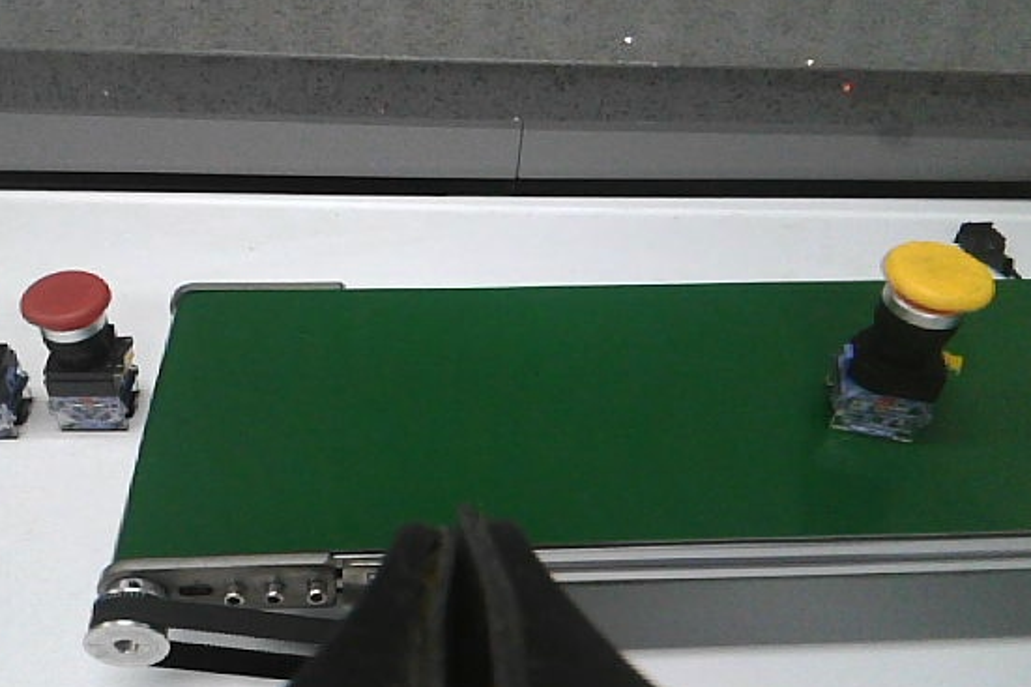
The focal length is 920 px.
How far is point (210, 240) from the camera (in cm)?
57.2
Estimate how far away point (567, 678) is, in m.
0.08
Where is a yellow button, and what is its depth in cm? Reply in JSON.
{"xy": [938, 277], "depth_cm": 34.2}
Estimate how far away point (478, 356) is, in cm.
40.2
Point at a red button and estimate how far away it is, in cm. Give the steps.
Position in the image: (68, 300)
Endpoints: (21, 301), (109, 301)
Size in pixels = 109 − 21 = 88 px
True size ≈ 3.8 cm
Depth = focal length × true size ÷ size in pixels = 920 × 3.8 ÷ 88 = 39.7 cm
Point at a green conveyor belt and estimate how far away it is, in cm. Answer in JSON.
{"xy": [601, 414], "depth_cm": 37.8}
